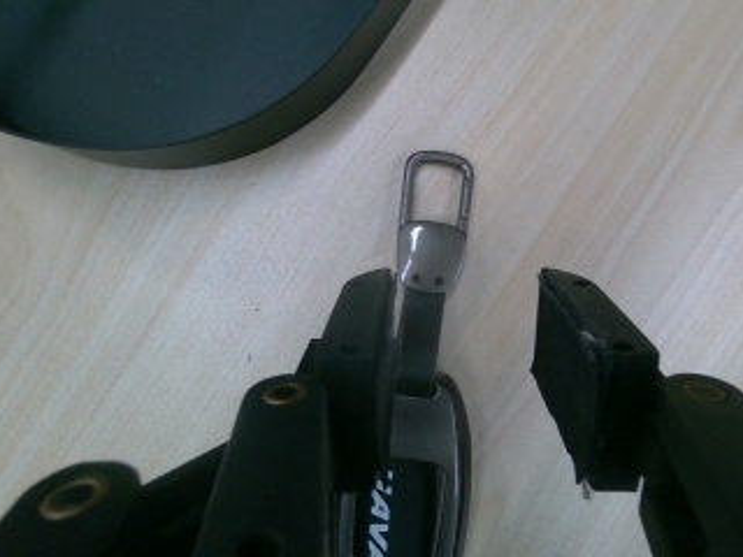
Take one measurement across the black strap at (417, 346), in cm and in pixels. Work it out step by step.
Real size: about 3.0 cm
Opposite edges: (411, 395), (424, 294)
Apparent size = sqrt((424 - 411)^2 + (395 - 294)^2) = 102 px
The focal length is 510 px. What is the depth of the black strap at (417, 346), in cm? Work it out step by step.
Depth = focal length * real size / apparent size = 510 * 3.0 / 102 = 15.0 cm
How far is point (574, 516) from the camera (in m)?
0.166
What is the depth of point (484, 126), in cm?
15.8
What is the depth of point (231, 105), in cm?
15.1
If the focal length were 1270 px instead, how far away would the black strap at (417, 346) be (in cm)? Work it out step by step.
Depth = focal length * real size / apparent size = 1270 * 3.0 / 102 = 37.4 cm
